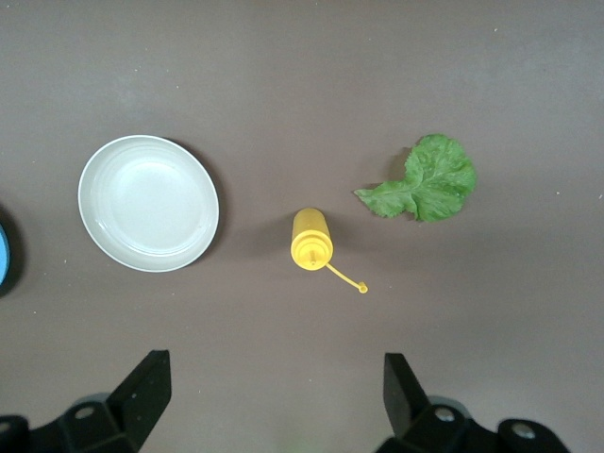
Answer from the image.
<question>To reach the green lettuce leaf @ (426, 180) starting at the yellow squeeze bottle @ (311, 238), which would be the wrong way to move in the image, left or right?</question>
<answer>Left.</answer>
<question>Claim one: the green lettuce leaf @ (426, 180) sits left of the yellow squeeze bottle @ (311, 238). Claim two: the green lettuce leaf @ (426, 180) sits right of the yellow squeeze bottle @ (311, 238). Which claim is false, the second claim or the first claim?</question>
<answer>The first claim.</answer>
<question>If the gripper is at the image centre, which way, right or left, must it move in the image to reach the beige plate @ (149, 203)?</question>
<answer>Left.</answer>
